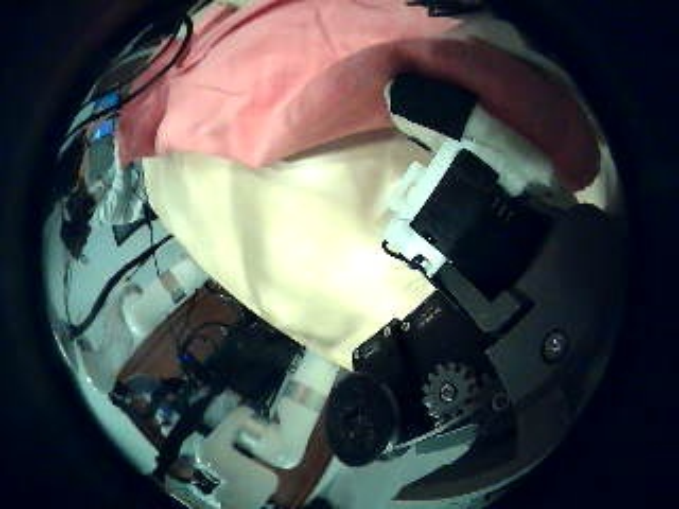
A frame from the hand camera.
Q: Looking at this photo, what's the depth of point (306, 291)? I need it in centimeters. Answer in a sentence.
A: From the viewpoint of this photo, point (306, 291) is 21.2 cm away.
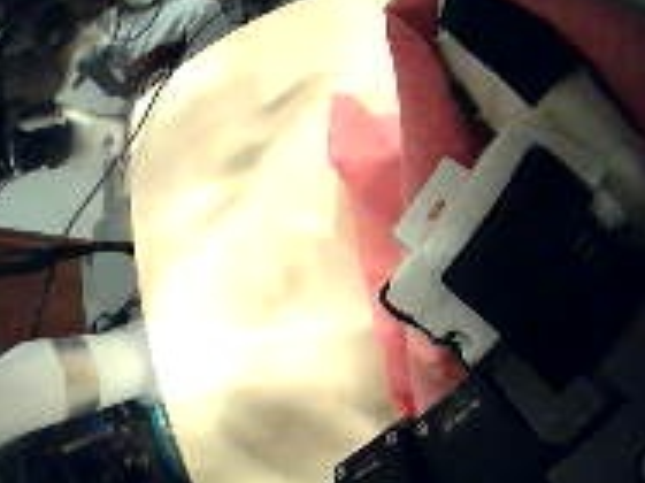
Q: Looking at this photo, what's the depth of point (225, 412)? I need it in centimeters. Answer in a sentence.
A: From the viewpoint of this photo, point (225, 412) is 22.5 cm away.
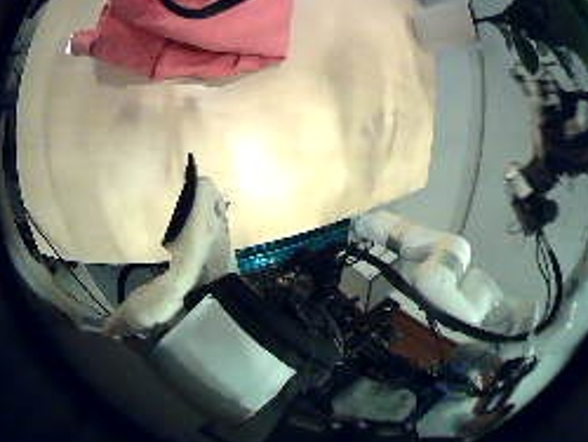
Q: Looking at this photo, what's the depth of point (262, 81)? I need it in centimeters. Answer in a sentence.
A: From the viewpoint of this photo, point (262, 81) is 21.2 cm away.
